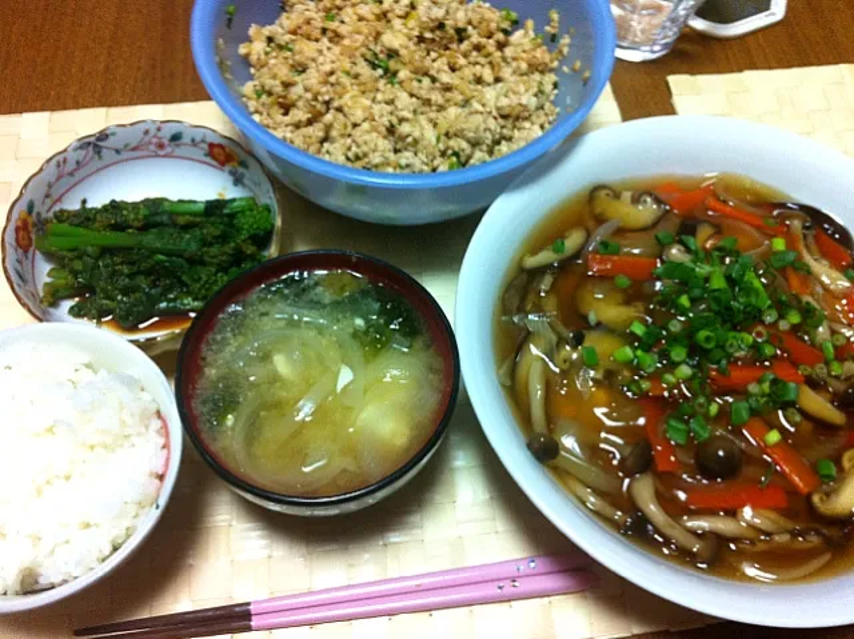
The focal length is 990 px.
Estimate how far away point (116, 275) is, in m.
0.449
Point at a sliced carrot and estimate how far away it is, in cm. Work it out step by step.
Position in the image: (735, 496)
Edges: (685, 498), (787, 498)
Span in the image = 787 − 685 = 102 px
True span ≈ 4.2 cm
Depth = focal length × true span ÷ span in the image = 990 × 4.2 ÷ 102 = 40.8 cm
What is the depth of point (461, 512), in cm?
42.4
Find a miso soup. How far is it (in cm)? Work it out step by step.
Position in the image: (318, 383)
Edges: (198, 412), (441, 359)
Span in the image = √((441 − 198)² + (412 − 359)²) = 249 px
True span ≈ 10.2 cm
Depth = focal length × true span ÷ span in the image = 990 × 10.2 ÷ 249 = 40.6 cm
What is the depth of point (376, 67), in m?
0.477
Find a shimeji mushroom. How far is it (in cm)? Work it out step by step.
Position in the image: (667, 523)
Edges: (630, 483), (711, 560)
Span in the image = √((711 − 630)² + (560 − 483)²) = 112 px
True span ≈ 4.5 cm
Depth = focal length × true span ÷ span in the image = 990 × 4.5 ÷ 112 = 39.8 cm
